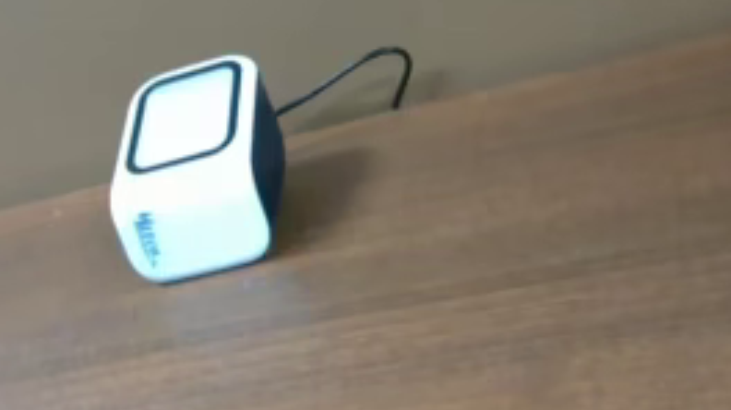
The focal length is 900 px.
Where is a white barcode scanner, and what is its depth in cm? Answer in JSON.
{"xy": [206, 159], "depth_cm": 51.0}
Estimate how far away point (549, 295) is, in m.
0.41
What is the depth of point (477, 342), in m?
0.40
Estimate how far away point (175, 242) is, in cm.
51.5
